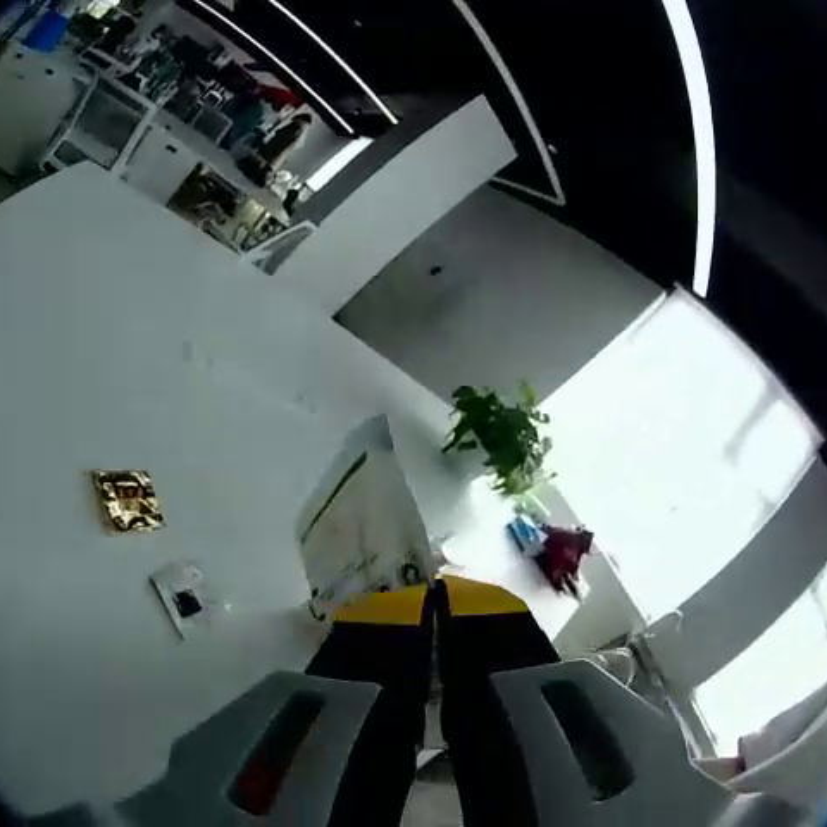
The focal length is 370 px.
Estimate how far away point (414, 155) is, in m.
2.336
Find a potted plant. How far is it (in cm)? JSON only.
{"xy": [493, 426], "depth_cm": 107.3}
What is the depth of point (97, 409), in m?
0.276
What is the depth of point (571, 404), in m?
2.496
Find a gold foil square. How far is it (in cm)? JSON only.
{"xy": [130, 500], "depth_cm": 25.5}
